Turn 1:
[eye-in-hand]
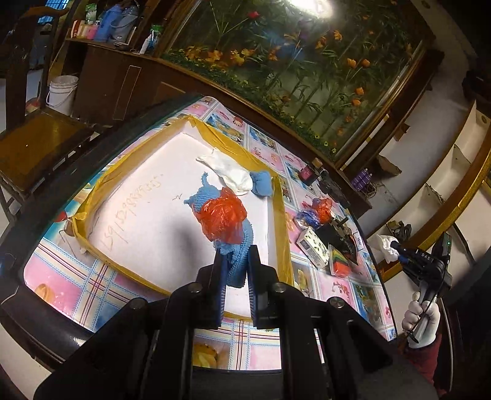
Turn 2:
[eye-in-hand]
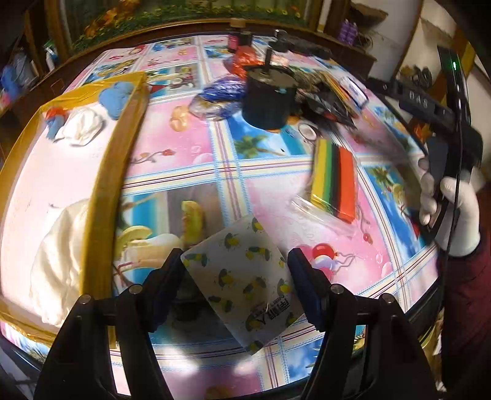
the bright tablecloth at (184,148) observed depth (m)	0.178
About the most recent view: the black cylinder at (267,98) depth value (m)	0.158
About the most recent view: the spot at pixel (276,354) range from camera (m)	0.099
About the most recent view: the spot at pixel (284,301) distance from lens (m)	0.095
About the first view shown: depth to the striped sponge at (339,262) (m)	0.327
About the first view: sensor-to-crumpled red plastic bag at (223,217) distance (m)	0.117
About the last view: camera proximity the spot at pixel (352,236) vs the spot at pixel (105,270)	spot at pixel (105,270)
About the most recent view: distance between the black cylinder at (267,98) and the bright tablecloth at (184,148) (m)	0.093
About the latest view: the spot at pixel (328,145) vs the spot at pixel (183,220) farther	spot at pixel (328,145)
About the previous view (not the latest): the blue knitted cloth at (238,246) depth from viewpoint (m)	0.115
